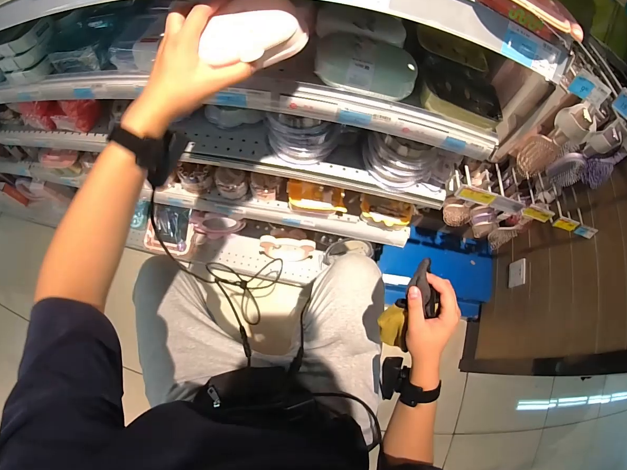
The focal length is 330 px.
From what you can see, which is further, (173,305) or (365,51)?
(173,305)

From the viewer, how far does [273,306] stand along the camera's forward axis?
65.56 inches

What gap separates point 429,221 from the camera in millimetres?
1131

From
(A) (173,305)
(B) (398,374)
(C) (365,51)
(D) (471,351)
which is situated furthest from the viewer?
(D) (471,351)

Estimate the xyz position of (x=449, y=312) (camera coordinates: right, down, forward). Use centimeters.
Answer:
(18.9, 10.4, 40.8)

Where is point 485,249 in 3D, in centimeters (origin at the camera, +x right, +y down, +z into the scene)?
(68.8, 5.7, 116.3)

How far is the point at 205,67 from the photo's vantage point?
291mm

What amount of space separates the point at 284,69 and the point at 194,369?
1.676ft

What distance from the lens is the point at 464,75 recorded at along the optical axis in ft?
1.425

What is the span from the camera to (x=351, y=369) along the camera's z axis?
1.644 feet

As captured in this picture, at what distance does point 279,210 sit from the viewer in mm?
782

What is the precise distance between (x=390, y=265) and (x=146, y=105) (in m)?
0.983

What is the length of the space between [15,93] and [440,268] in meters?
1.370

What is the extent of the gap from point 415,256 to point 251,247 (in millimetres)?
588

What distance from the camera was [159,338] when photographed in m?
0.517

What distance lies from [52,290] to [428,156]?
1.994ft

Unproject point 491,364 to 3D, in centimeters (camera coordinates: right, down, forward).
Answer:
(69.3, 47.8, 102.6)

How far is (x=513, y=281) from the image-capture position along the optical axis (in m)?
0.992

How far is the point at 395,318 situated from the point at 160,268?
18.07 inches

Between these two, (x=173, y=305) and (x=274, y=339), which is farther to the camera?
(x=274, y=339)

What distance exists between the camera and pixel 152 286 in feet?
1.878

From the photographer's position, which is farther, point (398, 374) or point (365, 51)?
point (398, 374)

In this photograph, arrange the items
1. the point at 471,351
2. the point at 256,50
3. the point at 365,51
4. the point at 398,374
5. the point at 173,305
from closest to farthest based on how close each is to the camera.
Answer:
the point at 256,50 < the point at 365,51 < the point at 398,374 < the point at 173,305 < the point at 471,351
